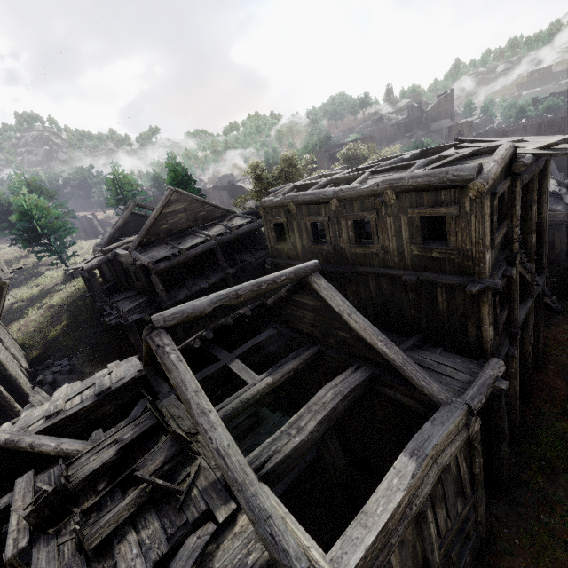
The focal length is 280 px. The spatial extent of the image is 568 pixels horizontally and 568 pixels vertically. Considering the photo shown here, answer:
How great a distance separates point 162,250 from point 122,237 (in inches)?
607

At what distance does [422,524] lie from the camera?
5535 millimetres

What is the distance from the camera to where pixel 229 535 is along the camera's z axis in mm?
5129

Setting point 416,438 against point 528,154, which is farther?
point 528,154

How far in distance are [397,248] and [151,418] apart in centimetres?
878

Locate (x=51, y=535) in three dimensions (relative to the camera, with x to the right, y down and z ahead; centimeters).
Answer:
(-457, 496, 560)

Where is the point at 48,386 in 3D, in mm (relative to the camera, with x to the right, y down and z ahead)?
(-13729, 5972, 16547)

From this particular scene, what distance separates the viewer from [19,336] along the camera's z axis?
21094mm

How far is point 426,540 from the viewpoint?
18.7 feet

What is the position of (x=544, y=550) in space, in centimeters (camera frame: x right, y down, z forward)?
(746, 764, 813)

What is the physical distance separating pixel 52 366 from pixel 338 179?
2073 cm

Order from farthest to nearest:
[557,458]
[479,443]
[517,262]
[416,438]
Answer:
[557,458] → [517,262] → [479,443] → [416,438]

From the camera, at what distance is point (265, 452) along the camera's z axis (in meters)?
6.39

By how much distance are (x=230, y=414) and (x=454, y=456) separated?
5.43 m

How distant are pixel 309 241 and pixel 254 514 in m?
9.40

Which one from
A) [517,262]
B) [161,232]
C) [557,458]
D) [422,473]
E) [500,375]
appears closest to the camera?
[422,473]

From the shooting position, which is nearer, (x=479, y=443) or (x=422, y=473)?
(x=422, y=473)

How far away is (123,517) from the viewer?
17.4 feet

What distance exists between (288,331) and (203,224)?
45.1 ft

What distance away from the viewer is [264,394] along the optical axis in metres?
8.43

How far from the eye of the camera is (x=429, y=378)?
687 cm

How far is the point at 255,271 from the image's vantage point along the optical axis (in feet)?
81.1

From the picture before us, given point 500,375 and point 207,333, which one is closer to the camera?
point 500,375
